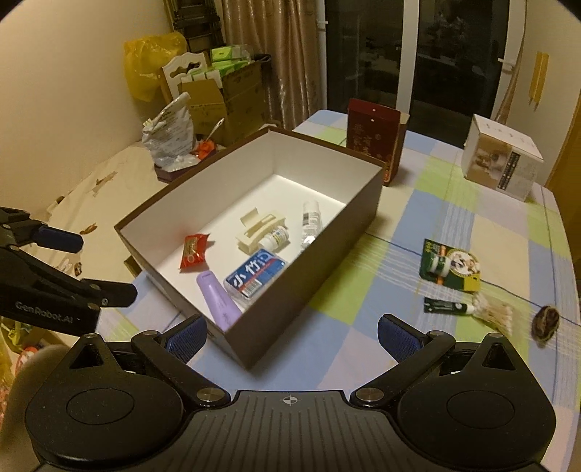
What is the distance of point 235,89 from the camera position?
3.608 feet

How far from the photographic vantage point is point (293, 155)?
49.2 centimetres

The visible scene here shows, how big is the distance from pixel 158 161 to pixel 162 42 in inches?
30.48

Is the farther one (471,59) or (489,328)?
(471,59)

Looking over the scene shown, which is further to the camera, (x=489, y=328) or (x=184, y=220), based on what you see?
(x=184, y=220)

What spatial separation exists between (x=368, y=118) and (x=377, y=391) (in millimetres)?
490

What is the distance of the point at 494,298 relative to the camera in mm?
321

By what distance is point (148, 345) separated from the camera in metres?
0.076

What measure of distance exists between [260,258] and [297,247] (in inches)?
2.79

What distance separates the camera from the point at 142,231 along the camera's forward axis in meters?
0.357

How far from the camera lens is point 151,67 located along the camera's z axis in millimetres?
1068

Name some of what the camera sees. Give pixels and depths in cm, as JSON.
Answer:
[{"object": "brown box", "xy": [319, 261], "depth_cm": 32.4}, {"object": "small black tube", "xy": [448, 308], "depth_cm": 32.9}, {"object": "green card pack", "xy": [450, 265], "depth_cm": 38.6}, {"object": "dark red box", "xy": [374, 134], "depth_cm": 45.6}, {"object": "white carton", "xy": [503, 159], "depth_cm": 43.8}]

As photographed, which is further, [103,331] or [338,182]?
[338,182]

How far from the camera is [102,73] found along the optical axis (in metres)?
0.979

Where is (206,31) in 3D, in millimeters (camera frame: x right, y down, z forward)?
(-567, -1560, 1385)

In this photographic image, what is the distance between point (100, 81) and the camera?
99.5 centimetres

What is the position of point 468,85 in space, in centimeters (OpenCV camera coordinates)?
(117.4, -105.9, 118.4)

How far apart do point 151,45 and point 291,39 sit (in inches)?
32.39
